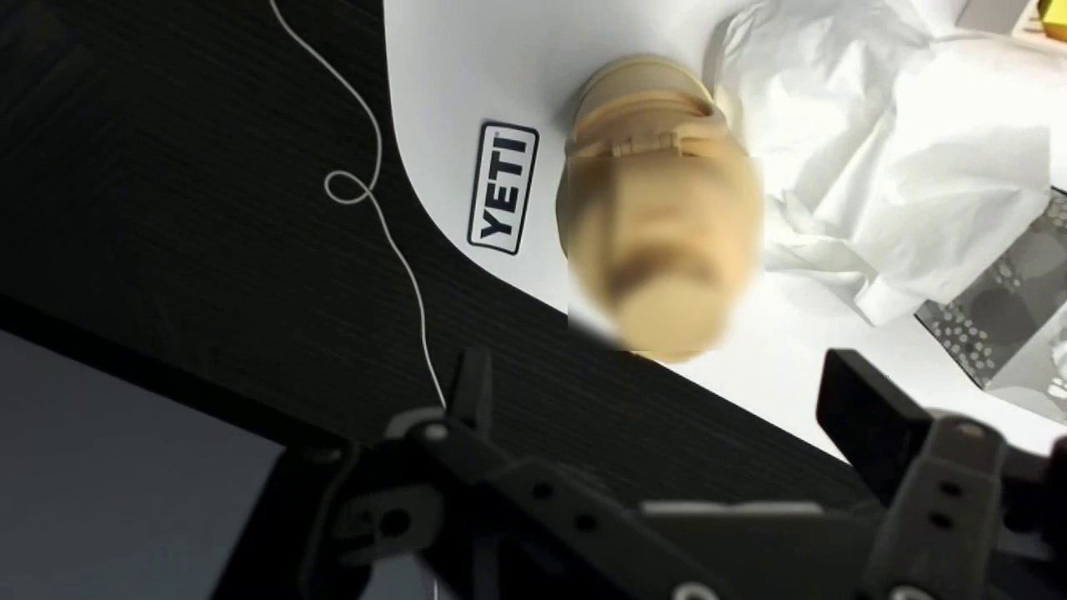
<question>The YETI sticker doesn't move, so does the cap at (673, 317) have to travel farther from the camera or closer to the camera to get to it?</question>
<answer>Farther</answer>
<question>So the gripper opens to 8 cm. Is the YETI sticker narrow enough for it?</question>
<answer>Yep</answer>
<question>Keeping the cap at (673, 317) where it is, which way must the YETI sticker be moved to reach it, right or left?</question>
<answer>Right</answer>
<question>The YETI sticker is the goal: which vertical direction on screen gets the cap at (673, 317) there?</question>
<answer>Up</answer>
